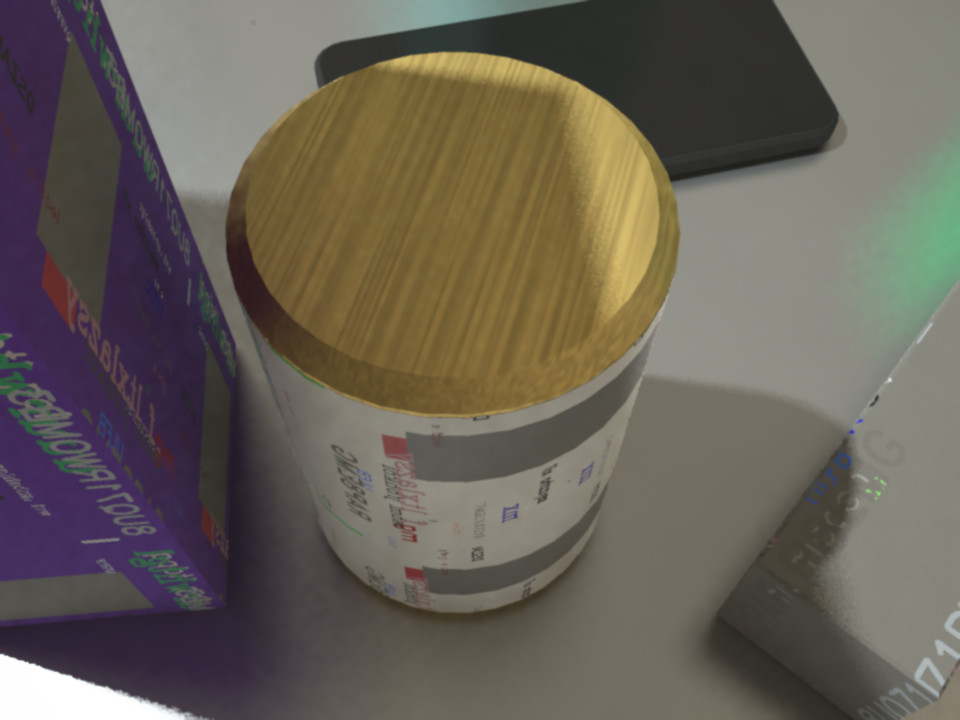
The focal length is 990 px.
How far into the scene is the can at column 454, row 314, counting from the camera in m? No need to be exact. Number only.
0.15

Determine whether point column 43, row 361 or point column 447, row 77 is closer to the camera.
point column 43, row 361

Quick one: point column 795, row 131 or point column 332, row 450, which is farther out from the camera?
point column 795, row 131

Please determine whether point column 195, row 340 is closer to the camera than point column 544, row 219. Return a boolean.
False

